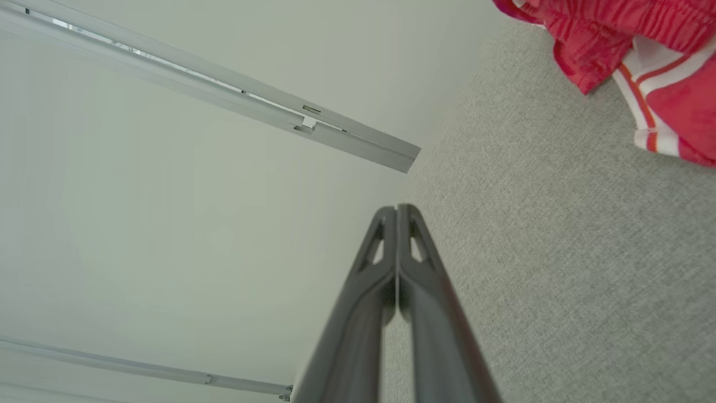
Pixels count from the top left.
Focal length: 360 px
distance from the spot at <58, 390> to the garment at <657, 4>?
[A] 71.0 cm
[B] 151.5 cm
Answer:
[B]
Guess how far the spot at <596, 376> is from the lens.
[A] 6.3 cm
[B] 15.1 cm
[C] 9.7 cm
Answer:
[B]
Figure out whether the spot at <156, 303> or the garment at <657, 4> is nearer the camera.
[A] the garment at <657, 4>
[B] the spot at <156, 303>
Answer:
[A]
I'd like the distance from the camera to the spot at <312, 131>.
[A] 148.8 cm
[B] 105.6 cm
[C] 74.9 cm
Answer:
[C]
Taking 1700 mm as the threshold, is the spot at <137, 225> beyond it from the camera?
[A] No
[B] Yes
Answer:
[A]
